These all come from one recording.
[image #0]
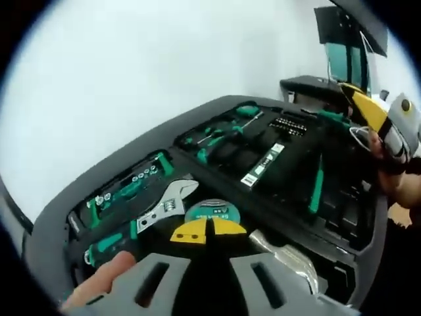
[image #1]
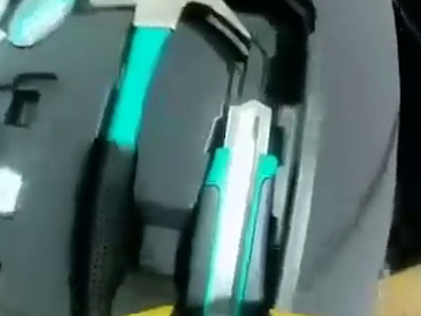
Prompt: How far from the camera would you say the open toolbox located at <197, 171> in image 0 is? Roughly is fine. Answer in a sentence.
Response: I'd estimate 19 centimeters.

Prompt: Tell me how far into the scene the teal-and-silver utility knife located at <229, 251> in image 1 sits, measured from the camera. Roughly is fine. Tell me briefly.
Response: Approximately 12 centimeters.

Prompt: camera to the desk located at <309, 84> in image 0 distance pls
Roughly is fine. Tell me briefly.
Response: Looks like 81 centimeters.

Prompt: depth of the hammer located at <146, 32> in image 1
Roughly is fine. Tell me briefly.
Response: Depth: 15 centimeters.

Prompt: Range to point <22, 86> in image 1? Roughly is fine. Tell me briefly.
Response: Estimated at 15 centimeters.

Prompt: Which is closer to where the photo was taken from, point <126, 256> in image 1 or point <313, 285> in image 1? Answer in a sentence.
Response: Point <126, 256> in image 1 is closer.

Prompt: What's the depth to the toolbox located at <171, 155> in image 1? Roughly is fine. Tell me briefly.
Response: Around 13 centimeters.

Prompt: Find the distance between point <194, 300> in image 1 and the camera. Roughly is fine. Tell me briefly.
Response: 12 centimeters or so.

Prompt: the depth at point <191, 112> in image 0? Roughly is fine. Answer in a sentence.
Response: That's 50 centimeters.

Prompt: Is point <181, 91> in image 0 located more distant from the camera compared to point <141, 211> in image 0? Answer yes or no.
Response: Yes.

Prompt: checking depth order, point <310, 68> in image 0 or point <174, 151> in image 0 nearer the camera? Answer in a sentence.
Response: Point <174, 151> in image 0 is closer to the camera.

